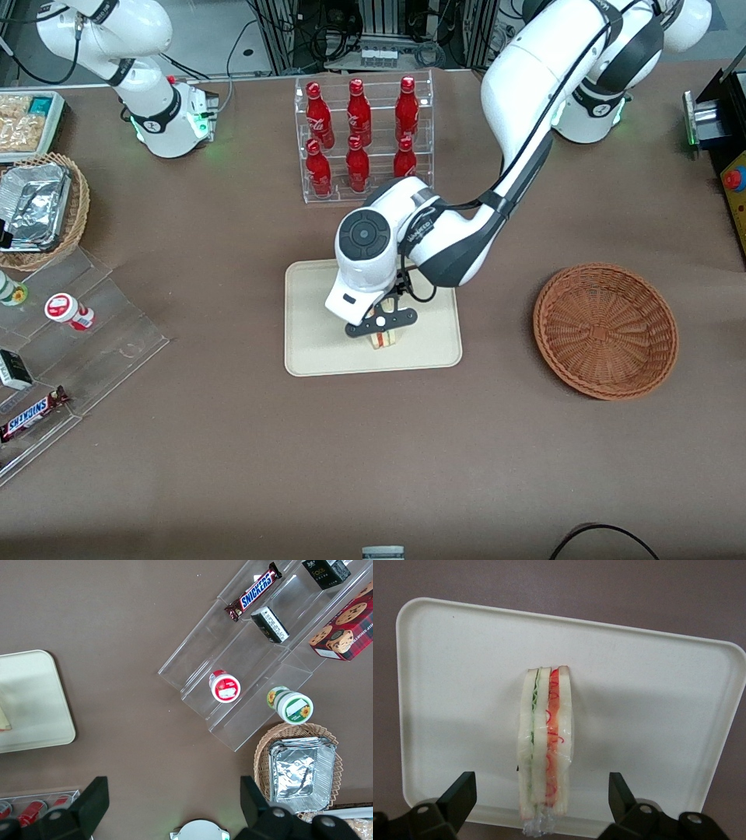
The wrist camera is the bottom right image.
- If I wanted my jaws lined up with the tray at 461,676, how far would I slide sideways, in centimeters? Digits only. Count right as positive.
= -10.2
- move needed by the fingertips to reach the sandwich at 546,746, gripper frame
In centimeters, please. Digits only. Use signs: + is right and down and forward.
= (+0.0, -1.2, +2.7)
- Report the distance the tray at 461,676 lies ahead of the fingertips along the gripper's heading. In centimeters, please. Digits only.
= 10.8
